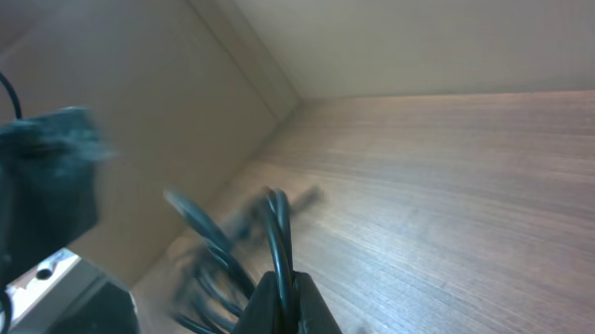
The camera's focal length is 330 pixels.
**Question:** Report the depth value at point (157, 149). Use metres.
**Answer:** Point (157, 149) is at a depth of 0.894 metres.

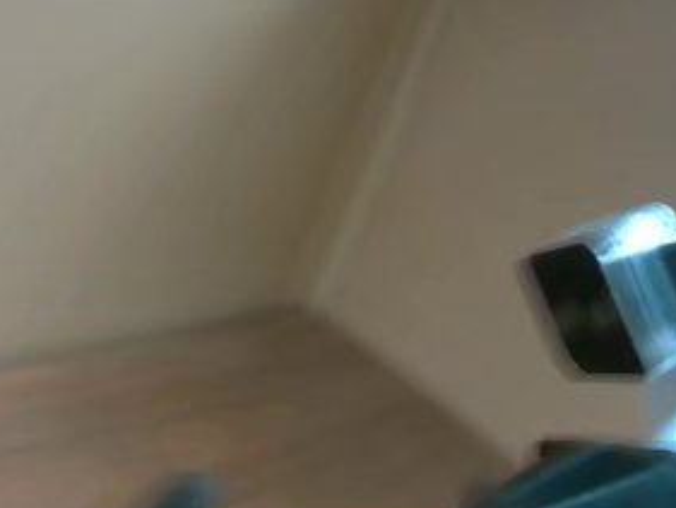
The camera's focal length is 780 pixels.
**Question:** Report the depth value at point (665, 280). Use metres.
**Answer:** Point (665, 280) is at a depth of 0.208 metres.

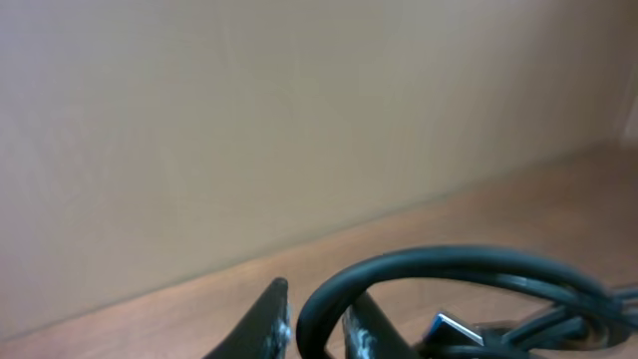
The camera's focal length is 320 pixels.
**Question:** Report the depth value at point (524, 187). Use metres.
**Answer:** Point (524, 187) is at a depth of 0.701 metres.

